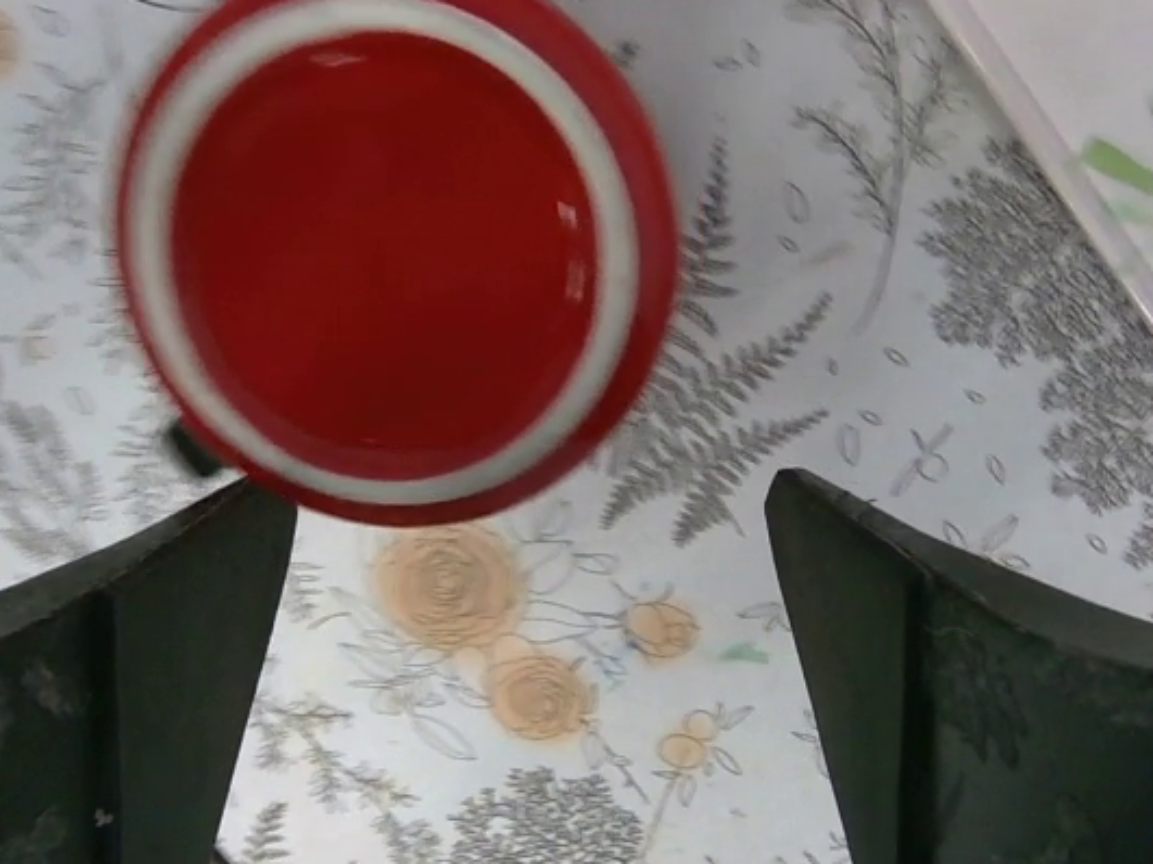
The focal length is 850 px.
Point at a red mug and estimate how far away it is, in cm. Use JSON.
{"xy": [396, 224], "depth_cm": 11.8}
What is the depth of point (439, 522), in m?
0.129
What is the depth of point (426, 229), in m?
0.118
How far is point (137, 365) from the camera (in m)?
0.215
